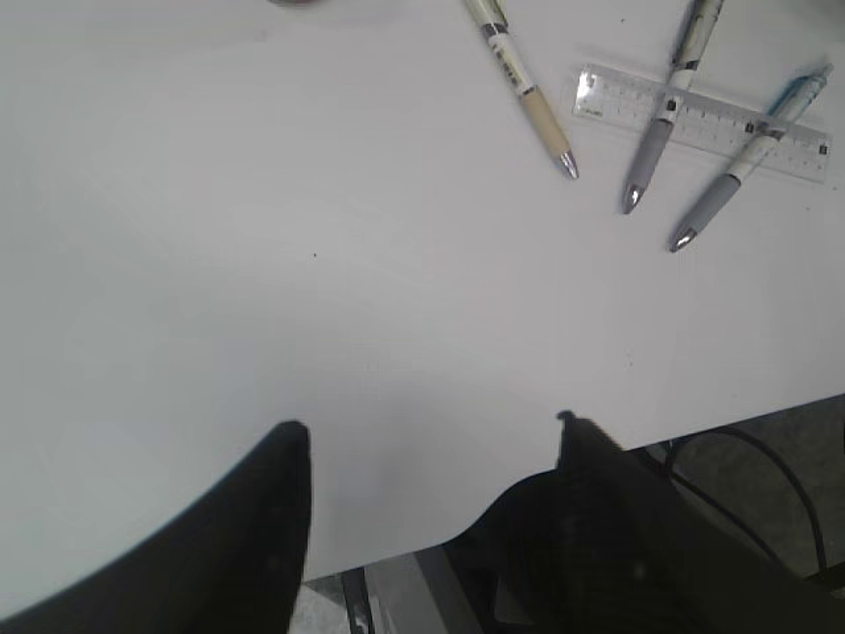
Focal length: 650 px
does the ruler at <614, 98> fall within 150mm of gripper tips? no
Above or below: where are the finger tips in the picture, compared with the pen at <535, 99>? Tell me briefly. In the picture, the finger tips are below the pen at <535, 99>.
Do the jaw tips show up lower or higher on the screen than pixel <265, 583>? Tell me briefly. The jaw tips are higher in the shot.
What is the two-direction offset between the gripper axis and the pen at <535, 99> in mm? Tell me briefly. The offset is 56mm to the right and 45mm up.
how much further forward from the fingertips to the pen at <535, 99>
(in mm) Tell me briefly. About 266mm, forward only.
